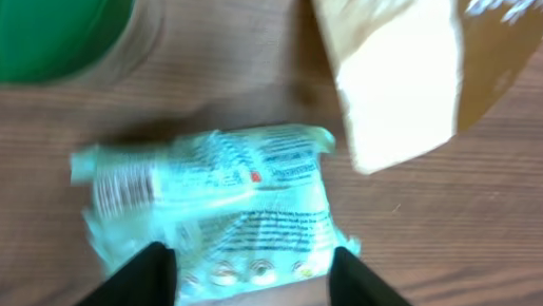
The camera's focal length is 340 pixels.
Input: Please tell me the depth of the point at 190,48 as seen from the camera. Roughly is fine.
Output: 16 cm
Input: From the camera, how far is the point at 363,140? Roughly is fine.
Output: 13 cm
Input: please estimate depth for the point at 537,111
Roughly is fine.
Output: 20 cm
